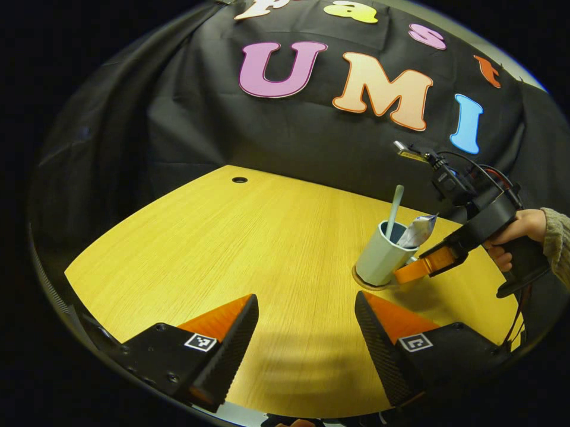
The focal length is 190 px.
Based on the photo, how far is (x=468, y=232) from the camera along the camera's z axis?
0.481 ft

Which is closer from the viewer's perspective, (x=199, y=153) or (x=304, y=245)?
(x=304, y=245)

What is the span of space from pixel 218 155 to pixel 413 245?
2.389 feet

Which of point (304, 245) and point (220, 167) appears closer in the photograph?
point (304, 245)

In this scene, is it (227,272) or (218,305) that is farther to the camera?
(227,272)

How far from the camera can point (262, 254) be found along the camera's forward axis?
1.101 feet

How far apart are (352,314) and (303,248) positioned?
6.88 inches

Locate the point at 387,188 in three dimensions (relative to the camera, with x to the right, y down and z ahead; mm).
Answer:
(386, -113, 643)

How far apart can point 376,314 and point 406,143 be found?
0.68 meters

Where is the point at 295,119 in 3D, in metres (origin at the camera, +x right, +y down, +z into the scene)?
(0.028, -0.369, 0.583)

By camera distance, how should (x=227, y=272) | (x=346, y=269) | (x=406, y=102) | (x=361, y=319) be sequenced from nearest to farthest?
(x=361, y=319), (x=227, y=272), (x=346, y=269), (x=406, y=102)

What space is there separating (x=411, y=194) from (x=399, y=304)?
0.55 m

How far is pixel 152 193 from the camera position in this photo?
68.0 centimetres

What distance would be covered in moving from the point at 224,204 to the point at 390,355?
1.575 feet

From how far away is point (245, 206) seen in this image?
19.00 inches

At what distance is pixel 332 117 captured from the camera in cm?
55.5

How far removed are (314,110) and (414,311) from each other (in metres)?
0.69

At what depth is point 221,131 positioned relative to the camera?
650 mm

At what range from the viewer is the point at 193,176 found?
2.315ft

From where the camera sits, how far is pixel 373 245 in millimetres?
268

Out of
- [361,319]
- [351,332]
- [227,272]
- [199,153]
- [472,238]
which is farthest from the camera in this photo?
[199,153]

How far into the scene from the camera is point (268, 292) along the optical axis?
0.860 ft

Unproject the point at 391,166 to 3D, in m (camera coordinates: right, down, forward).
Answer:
(0.382, -0.199, 0.595)
